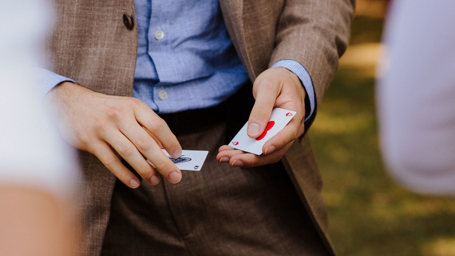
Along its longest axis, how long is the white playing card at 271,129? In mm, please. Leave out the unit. 81
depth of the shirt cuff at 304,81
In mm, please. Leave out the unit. 925
